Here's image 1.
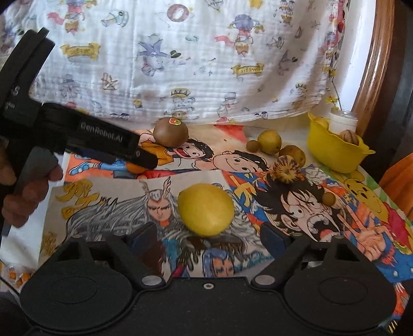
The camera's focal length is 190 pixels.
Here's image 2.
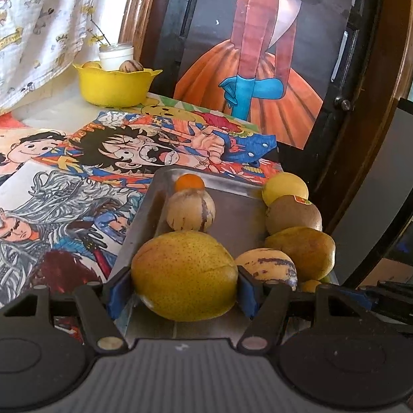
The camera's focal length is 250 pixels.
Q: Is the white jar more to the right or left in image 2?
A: left
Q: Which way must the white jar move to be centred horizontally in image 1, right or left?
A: left
